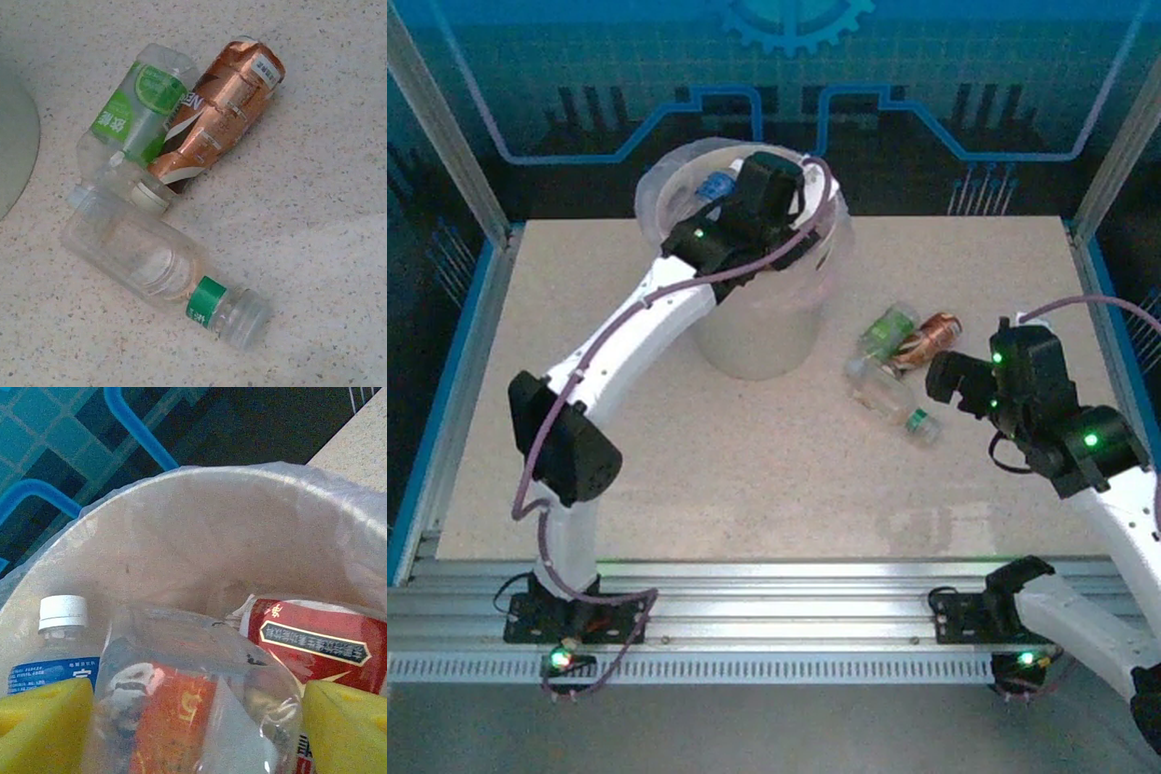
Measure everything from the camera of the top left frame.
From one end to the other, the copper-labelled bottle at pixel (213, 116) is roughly 0.13 meters.
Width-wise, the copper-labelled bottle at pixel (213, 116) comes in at 0.06 meters.
